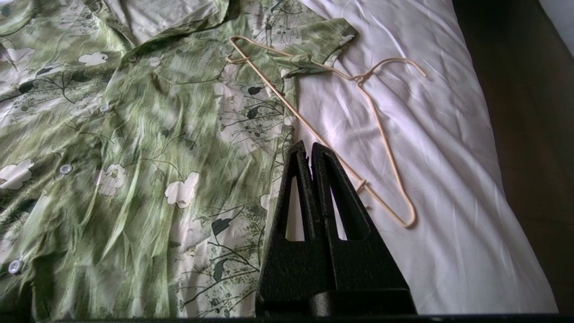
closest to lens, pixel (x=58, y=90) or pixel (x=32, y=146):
Pixel (x=32, y=146)
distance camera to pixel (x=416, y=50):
49 cm
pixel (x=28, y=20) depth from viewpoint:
51 cm
